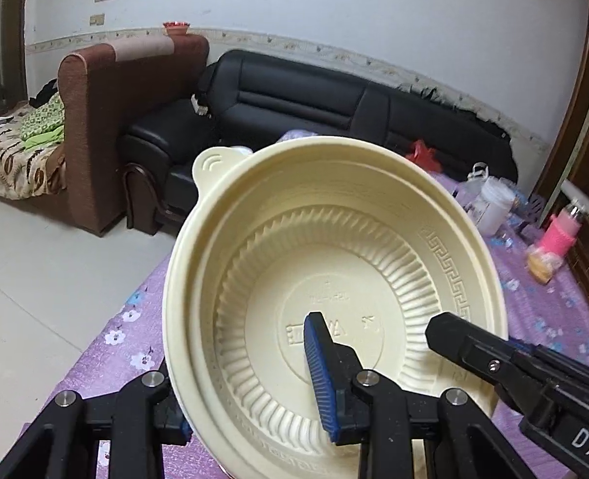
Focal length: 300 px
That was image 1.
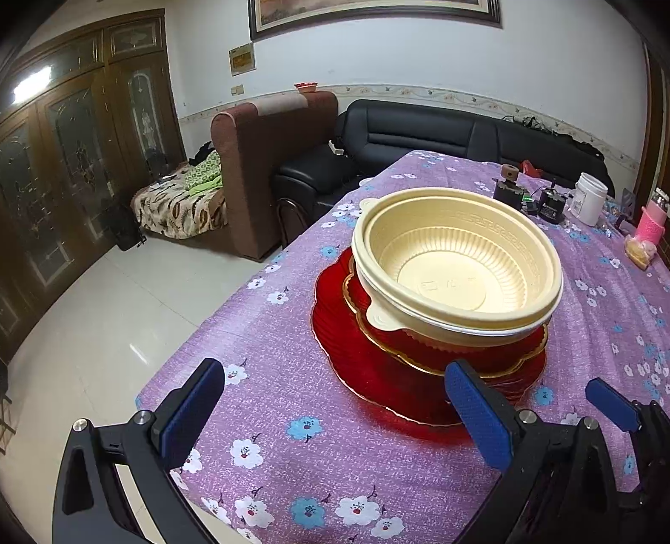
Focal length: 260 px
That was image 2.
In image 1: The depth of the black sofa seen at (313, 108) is 4.7 ft.
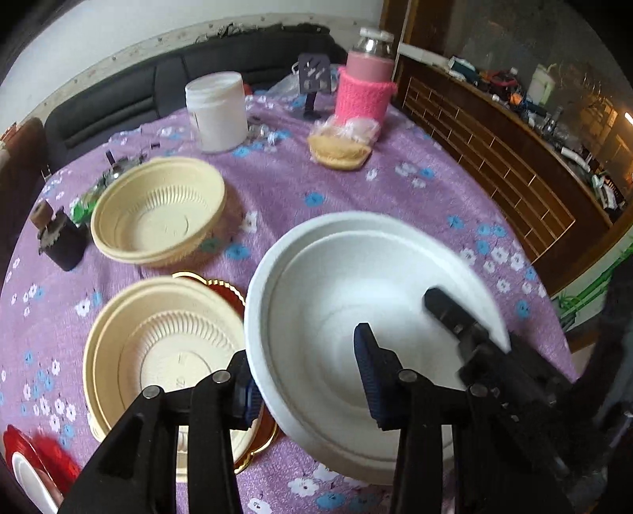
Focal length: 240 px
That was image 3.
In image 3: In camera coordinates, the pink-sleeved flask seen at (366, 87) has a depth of 0.8 ft.
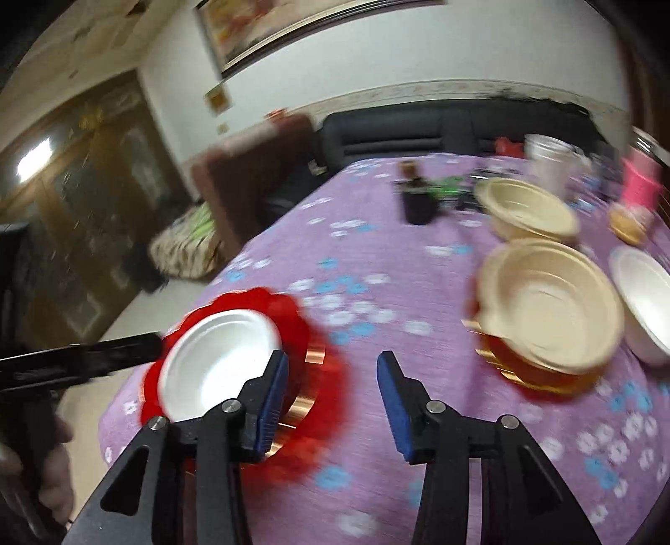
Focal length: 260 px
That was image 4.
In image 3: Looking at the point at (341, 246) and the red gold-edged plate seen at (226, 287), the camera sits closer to the point at (341, 246).
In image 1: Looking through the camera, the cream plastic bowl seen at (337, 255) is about 0.5 ft away.
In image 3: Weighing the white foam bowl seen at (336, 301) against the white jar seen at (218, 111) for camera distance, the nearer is the white foam bowl.
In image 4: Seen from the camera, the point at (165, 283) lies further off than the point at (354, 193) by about 5.8 ft.
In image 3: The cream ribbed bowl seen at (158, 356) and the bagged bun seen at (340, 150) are 1.0 ft apart.
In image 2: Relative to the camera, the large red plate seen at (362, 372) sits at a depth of 0.5 ft.
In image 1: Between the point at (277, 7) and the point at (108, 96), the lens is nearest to the point at (108, 96).
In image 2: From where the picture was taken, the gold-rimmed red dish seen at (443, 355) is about 0.4 ft away.
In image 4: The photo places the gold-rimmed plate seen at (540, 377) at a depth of 0.5 ft.
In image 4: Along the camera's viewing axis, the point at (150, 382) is 0.7 ft out.
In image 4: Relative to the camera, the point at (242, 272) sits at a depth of 1.3 ft.
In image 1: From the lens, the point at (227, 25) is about 4.8 ft away.
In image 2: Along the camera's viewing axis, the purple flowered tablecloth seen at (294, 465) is 0.4 ft out.
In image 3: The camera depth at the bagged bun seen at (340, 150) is 0.9 ft.
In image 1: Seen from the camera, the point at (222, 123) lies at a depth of 4.8 ft.
